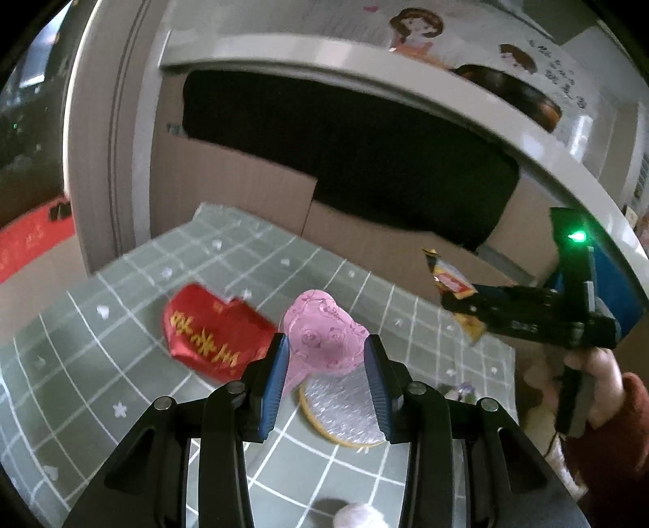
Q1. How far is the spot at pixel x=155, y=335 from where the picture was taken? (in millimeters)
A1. Looks like 191 millimeters.

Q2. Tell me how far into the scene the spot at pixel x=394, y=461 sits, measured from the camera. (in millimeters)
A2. Looks like 171 millimeters.

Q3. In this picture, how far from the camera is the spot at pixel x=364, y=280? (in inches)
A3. Around 15.4 inches.

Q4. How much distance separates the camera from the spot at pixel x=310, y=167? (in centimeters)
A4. Approximately 37.5 centimeters.

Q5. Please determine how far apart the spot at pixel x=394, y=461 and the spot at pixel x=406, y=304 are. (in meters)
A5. About 0.248 meters apart.

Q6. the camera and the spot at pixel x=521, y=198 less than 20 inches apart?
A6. yes

